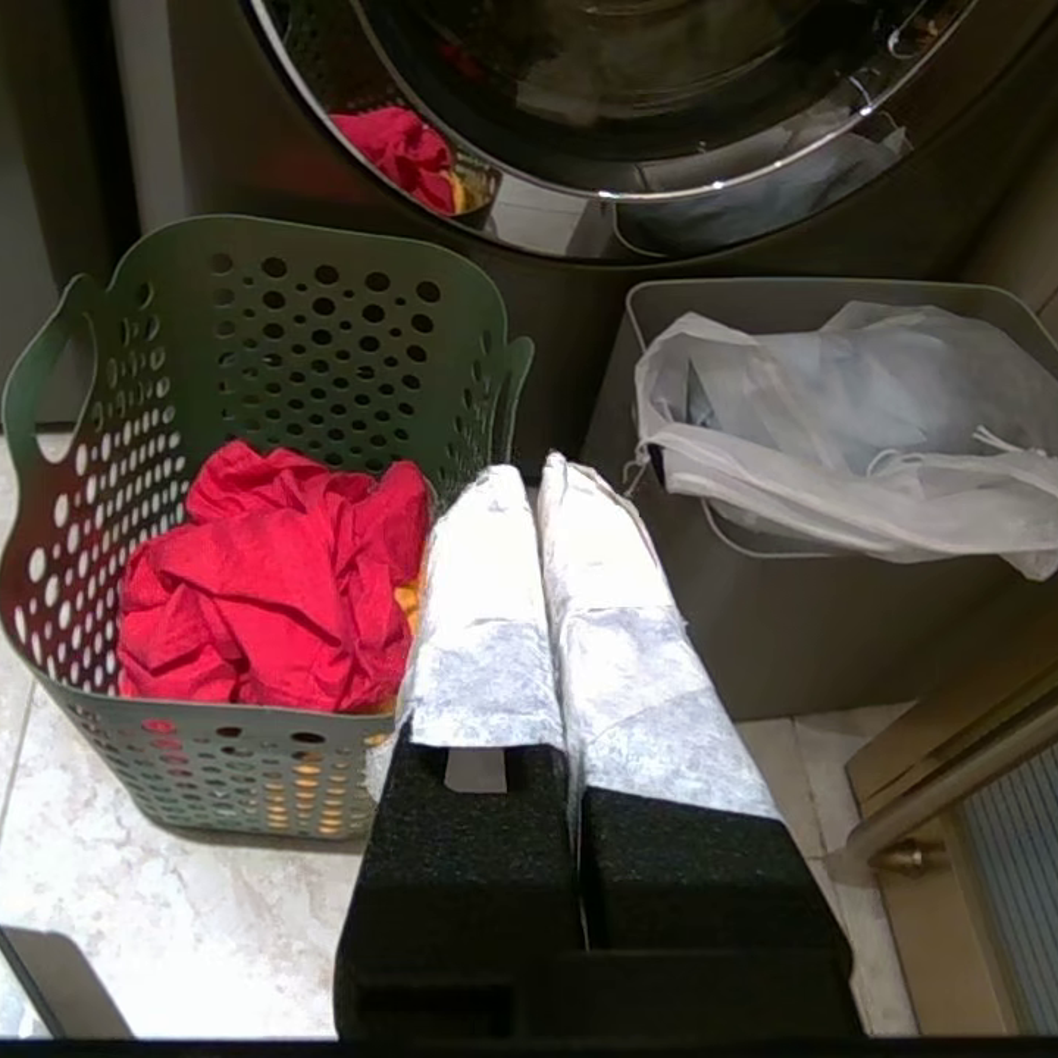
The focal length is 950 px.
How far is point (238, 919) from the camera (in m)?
0.70
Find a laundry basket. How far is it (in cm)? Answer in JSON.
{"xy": [284, 335], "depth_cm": 77.3}
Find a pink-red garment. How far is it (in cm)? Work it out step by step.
Location: (257, 612)
Edges: (130, 562), (392, 594)
Size in the image = √((392 − 130)² + (594 − 562)²) = 264 px
Real size ≈ 19.2 cm
Depth = focal length × real size ÷ size in the image = 950 × 19.2 ÷ 264 = 69.1 cm
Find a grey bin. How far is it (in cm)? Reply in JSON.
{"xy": [826, 629], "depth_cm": 71.0}
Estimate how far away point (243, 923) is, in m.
0.70
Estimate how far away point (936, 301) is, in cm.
78.3
